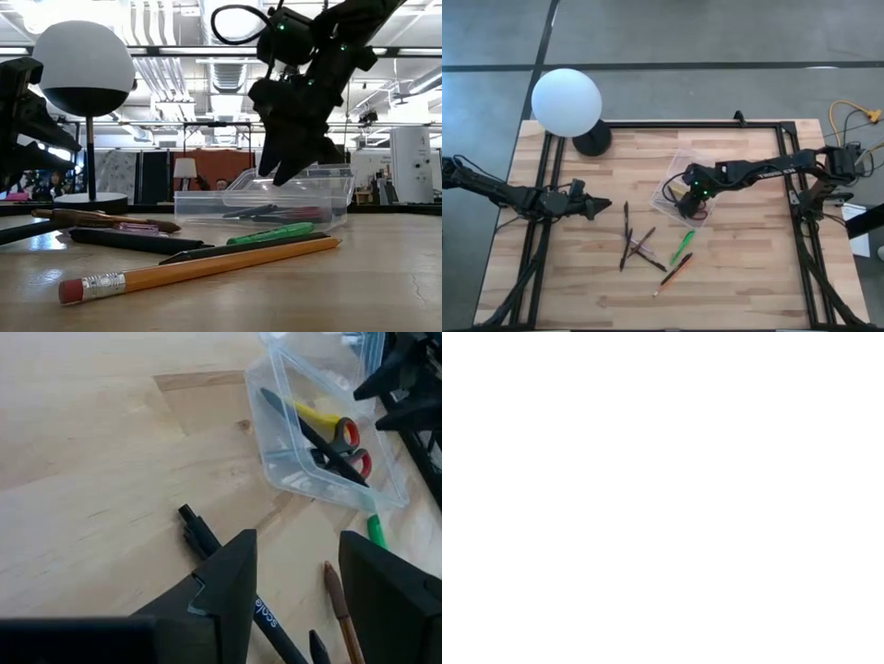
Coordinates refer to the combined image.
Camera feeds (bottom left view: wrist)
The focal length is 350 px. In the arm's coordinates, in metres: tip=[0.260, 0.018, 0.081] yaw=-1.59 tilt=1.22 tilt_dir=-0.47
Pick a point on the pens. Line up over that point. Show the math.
Pens: pixel (201, 533)
Spot straight below the gripper: (137, 605)
Offset right in the image ≈ 0.023 m
Offset up in the image ≈ 0.043 m
Image right, in the arm's axes = (cos(yaw), sin(yaw)) = (cos(-1.59), sin(-1.59)) = (-0.019, -1.000)
Image up, in the arm's axes = (-sin(yaw), cos(yaw)) = (1.000, -0.019)
Move = offset right × image right + offset up × image up = 0.023 × (-0.019, -1.000) + 0.043 × (1.000, -0.019) = (0.043, -0.024) m
Goal = tip + move = (0.260, 0.018) + (0.043, -0.024) = (0.303, -0.006) m
Distance to move = √(0.043² + (-0.024)²) = 0.049 m
Lined up before moving (within 0.02 m)? 0.049 ≥ 0.02, so no
